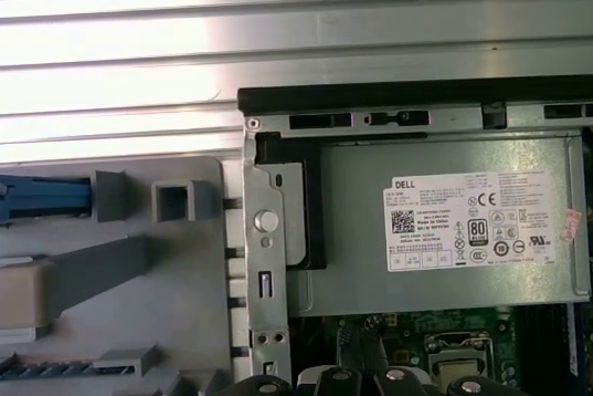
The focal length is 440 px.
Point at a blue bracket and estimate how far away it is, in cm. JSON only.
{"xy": [8, 196], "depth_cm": 23.0}
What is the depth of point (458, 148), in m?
0.198
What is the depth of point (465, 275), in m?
0.197
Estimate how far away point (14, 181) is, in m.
0.237
